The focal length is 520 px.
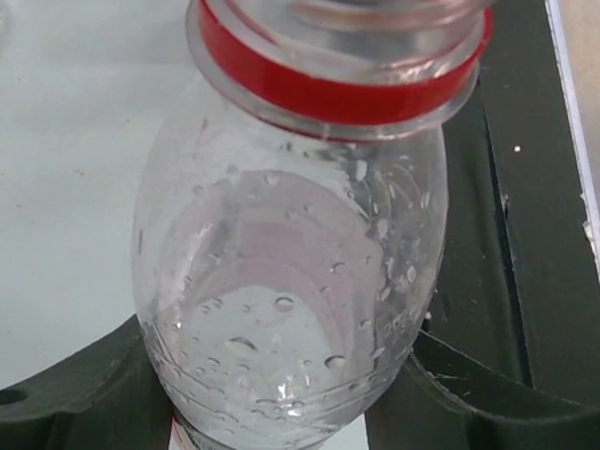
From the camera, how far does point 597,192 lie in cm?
35.1

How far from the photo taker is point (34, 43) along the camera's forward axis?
0.313 meters

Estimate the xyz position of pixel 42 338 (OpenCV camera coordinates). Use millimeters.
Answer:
(-148, 65, 291)

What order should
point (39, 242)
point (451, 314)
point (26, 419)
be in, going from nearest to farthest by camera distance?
point (26, 419), point (39, 242), point (451, 314)

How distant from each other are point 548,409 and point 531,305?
0.287 meters

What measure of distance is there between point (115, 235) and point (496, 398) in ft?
0.880

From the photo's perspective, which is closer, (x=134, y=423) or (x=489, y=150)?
(x=134, y=423)

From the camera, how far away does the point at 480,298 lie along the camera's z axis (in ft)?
1.082

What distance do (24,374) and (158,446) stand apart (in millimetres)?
218

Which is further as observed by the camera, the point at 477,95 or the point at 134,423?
the point at 477,95

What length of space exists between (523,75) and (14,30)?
32.6 cm

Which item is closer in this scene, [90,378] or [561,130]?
[90,378]

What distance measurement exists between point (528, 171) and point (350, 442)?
0.673 feet

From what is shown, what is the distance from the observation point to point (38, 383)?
8.1 cm

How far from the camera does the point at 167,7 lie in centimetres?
32.9

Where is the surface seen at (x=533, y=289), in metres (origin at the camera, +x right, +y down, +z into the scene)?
(0.147, 0.041, 0.333)

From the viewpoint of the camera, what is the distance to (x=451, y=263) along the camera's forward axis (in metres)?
0.331

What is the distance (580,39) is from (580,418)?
0.393 m

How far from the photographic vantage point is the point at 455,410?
0.225 feet

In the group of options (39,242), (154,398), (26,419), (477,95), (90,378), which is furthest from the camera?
(477,95)

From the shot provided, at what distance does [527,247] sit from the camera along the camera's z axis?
33.7 centimetres

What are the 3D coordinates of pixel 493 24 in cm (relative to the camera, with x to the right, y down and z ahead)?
(12.9, -13.4, 35.6)

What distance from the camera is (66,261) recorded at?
299 mm
